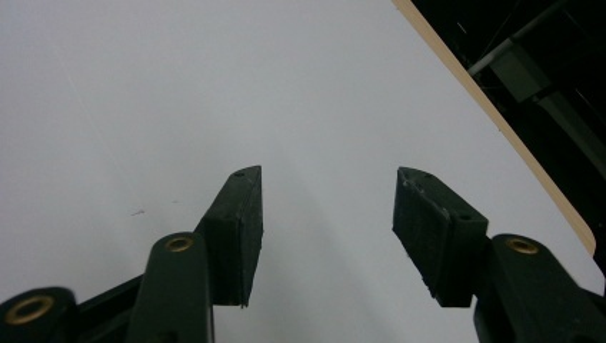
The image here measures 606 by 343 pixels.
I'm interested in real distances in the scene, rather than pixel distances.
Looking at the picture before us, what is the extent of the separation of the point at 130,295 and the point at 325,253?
0.470 feet

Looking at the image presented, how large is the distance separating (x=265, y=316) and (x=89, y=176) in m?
0.12

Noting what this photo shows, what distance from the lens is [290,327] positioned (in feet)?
0.55

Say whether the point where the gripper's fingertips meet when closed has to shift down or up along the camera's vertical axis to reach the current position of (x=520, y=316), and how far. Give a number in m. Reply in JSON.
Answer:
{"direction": "down", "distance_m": 0.018}

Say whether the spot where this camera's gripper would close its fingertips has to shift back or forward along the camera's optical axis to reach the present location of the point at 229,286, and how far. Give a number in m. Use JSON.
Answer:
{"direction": "back", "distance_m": 0.038}

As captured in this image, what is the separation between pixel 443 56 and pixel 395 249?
302 mm

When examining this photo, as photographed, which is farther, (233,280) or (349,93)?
(349,93)

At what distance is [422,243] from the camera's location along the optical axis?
0.272 ft

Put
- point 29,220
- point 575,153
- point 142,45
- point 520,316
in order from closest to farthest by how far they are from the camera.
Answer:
point 520,316
point 29,220
point 142,45
point 575,153

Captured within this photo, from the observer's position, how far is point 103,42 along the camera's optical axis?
0.637 feet

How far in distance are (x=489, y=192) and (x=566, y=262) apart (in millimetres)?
107

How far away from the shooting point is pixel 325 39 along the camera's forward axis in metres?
0.30

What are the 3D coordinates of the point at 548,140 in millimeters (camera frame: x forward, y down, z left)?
(897, -88, -715)

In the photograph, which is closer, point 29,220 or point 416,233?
point 416,233

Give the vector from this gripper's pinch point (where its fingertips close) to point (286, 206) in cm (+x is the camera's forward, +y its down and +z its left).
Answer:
(8.7, 1.6, 1.9)

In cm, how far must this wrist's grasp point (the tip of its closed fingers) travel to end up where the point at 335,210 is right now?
10.5

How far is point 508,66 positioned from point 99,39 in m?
1.55

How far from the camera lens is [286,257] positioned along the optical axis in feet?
0.60

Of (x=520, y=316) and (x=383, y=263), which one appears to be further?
(x=383, y=263)

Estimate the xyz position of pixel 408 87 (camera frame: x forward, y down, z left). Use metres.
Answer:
(0.326, -0.087, -0.111)

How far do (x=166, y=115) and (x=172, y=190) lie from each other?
0.05 m

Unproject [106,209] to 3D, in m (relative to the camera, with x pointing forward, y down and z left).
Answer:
(0.154, 0.019, 0.098)

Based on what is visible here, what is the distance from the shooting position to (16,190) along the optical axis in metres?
0.14

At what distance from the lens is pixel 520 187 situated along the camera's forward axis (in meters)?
0.34

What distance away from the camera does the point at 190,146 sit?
0.19 m

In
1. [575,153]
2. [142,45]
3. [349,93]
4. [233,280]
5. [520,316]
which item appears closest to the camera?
[520,316]

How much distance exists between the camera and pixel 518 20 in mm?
1377
